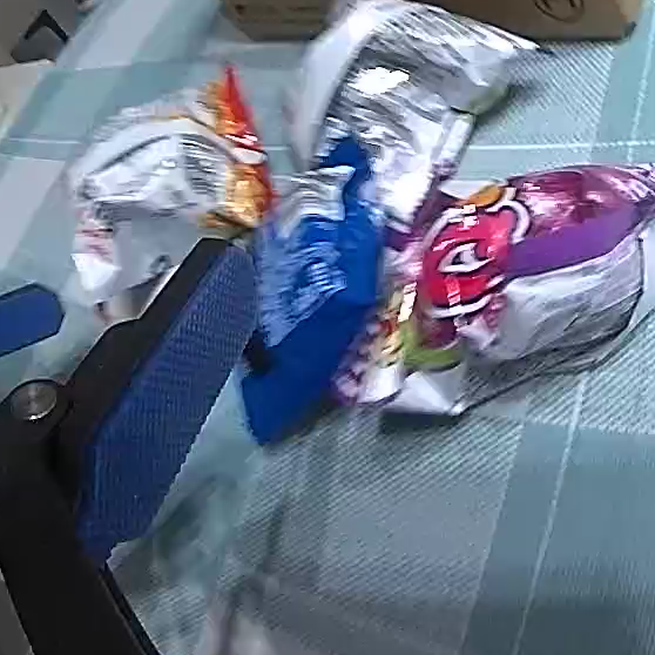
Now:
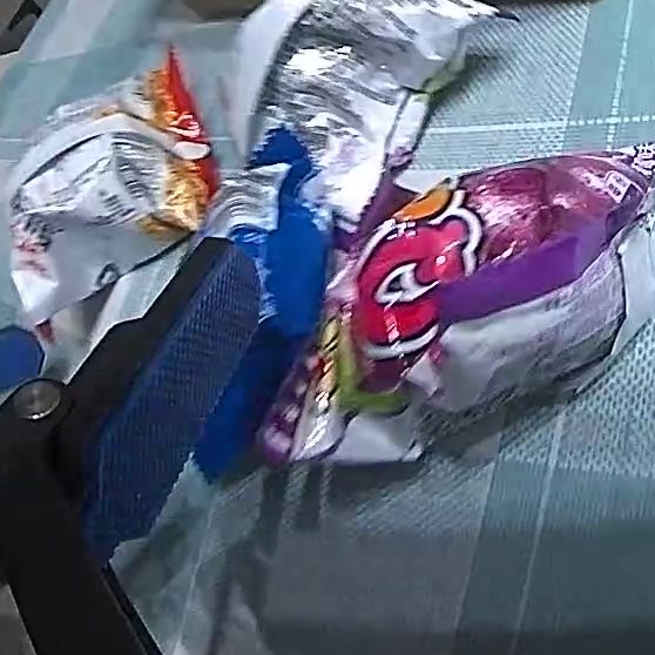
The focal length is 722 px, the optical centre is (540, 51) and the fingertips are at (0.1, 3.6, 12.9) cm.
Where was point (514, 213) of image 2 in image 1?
[555, 206]
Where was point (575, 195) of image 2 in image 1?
[605, 194]
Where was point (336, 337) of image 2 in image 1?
[401, 303]
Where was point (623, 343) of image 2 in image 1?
[637, 321]
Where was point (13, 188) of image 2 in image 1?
[78, 179]
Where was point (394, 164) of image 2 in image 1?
[441, 174]
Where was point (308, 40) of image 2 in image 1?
[370, 62]
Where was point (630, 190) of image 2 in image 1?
[649, 193]
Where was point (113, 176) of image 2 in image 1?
[180, 173]
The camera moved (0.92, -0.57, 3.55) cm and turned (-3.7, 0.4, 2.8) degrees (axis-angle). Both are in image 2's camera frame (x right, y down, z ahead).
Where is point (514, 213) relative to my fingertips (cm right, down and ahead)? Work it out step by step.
In image 1: (555, 206)
Lens distortion: small
Without the rotation = (555, 206) rotated by (3.7, -0.4, -2.8) degrees = (556, 157)
Parallax in y = 157 - 213 = -56 px
Pixels from centre = 157 - 51 = 106 px
Depth = (focal length * move down - pixels from centre * move ahead) / parallax = (722 * (-0.57) - 106 * 3.55) / (-56) = (-411.54 - 376.3) / (-56) = -787.84 / (-56) = 14.1 cm
Right of the camera = (x - centre x) * depth / focal length = (514 - 540) * 14.1 / 722 = -0.5 cm
Down from the camera = (y - centre y) * depth / focal length = (213 - 51) * 14.1 / 722 = 3.2 cm
Offset = (right, down, depth) - fingertips = (-0.5, 3.2, 14.1) - (0.1, 3.6, 12.9) = (-0.6, -0.4, 1.2) cm
Is that point where the fingertips would close? maybe
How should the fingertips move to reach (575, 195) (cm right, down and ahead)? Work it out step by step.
In image 1: (605, 194)
Lens distortion: small
Without the rotation = (605, 194) rotated by (3.7, -0.4, -2.8) degrees = (605, 143)
Parallax in y = 143 - 195 = -52 px
Pixels from centre = 143 - 51 = 92 px
Depth = (focal length * move down - pixels from centre * move ahead) / parallax = (722 * (-0.57) - 92 * 3.55) / (-52) = (-411.54 - 326.6) / (-52) = -738.14 / (-52) = 14.2 cm
Right of the camera = (x - centre x) * depth / focal length = (575 - 540) * 14.2 / 722 = 0.7 cm
Down from the camera = (y - centre y) * depth / focal length = (195 - 51) * 14.2 / 722 = 2.8 cm
Offset = (right, down, depth) - fingertips = (0.7, 2.8, 14.2) - (0.1, 3.6, 12.9) = (0.6, -0.8, 1.3) cm
Is that point where the fingertips would close? maybe
